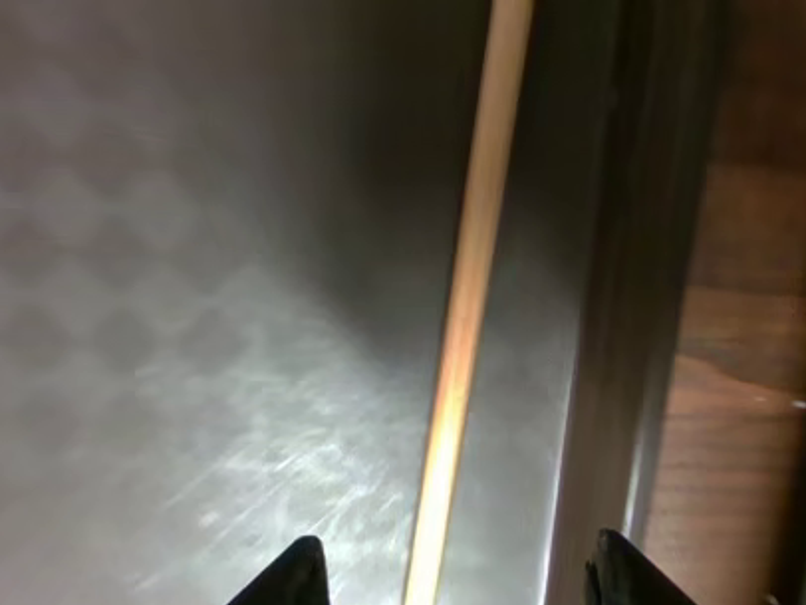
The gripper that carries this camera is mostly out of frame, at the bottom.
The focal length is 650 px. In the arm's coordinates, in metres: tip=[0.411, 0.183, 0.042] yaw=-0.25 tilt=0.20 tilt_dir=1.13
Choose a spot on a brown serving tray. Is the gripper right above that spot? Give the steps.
Brown serving tray: at (78, 300)
Where the gripper would land: (439, 465)
Offset right in the picture ≈ -0.072 m
Offset up in the picture ≈ 0.036 m
Picture right, in the arm's axes = (cos(yaw), sin(yaw)) = (cos(-0.25), sin(-0.25)) = (0.969, -0.247)
Picture up, in the arm's axes = (-sin(yaw), cos(yaw)) = (0.247, 0.969)
Move = offset right * picture right + offset up * picture up = -0.072 * (0.969, -0.247) + 0.036 * (0.247, 0.969) = (-0.061, 0.053) m
Goal = tip + move = (0.411, 0.183) + (-0.061, 0.053) = (0.350, 0.236) m
Distance to move = sqrt((-0.061)^2 + 0.053^2) = 0.081 m
Lined up (within 0.02 m)? 0.081 >= 0.02, so no
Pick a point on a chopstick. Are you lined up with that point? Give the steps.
Chopstick: at (457, 375)
Where the gripper would land: (439, 465)
Offset right in the picture ≈ 0.004 m
Offset up in the picture ≈ 0.021 m
Picture right, in the arm's axes = (cos(yaw), sin(yaw)) = (cos(-0.25), sin(-0.25)) = (0.969, -0.247)
Picture up, in the arm's axes = (-sin(yaw), cos(yaw)) = (0.247, 0.969)
Move = offset right * picture right + offset up * picture up = 0.004 * (0.969, -0.247) + 0.021 * (0.247, 0.969) = (0.009, 0.019) m
Goal = tip + move = (0.411, 0.183) + (0.009, 0.019) = (0.420, 0.202) m
Distance to move = sqrt(0.009^2 + 0.019^2) = 0.021 m
Lined up (within 0.02 m)? 0.021 >= 0.02, so no
